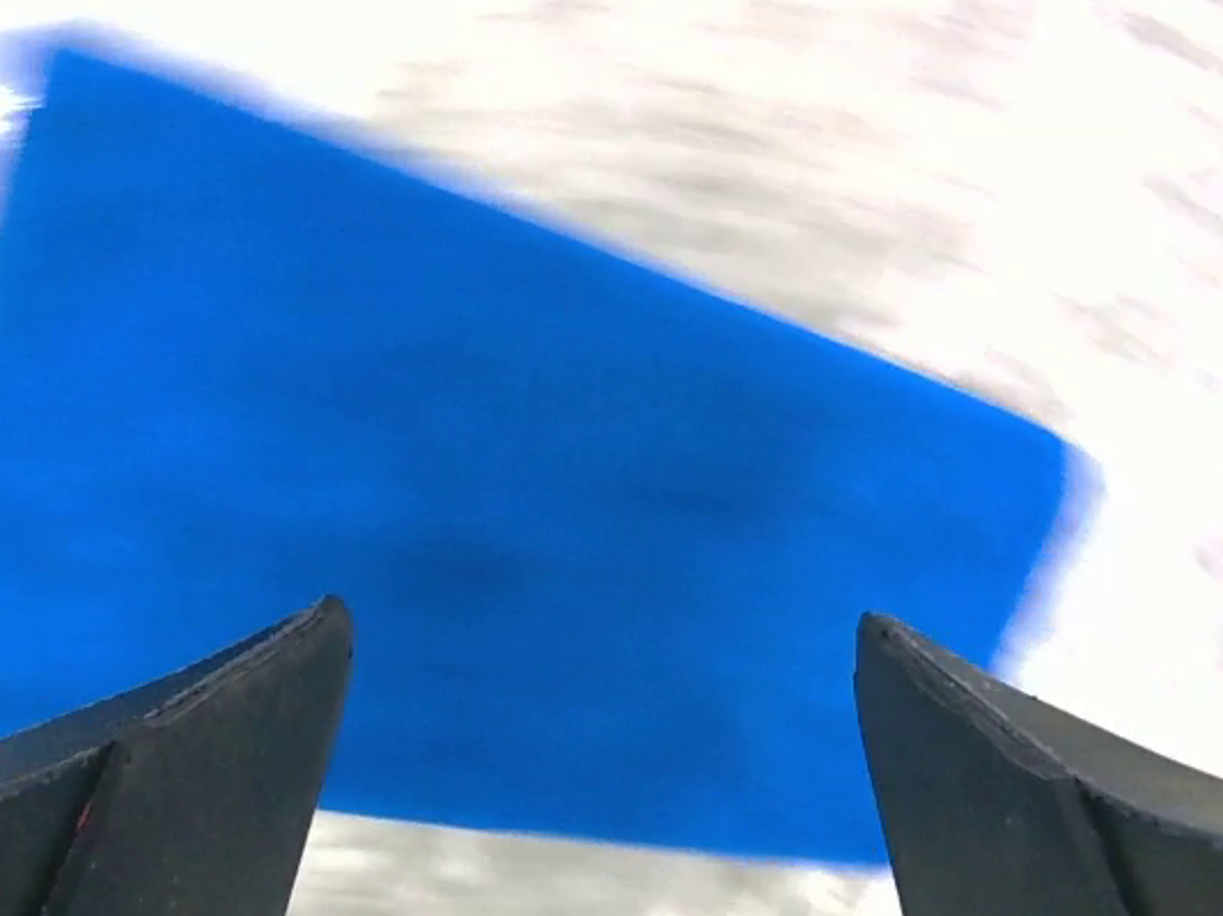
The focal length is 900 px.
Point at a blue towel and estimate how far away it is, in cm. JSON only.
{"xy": [604, 503], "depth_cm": 24.9}
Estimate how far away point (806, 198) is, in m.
0.26
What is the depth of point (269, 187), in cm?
20.4
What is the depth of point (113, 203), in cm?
19.5
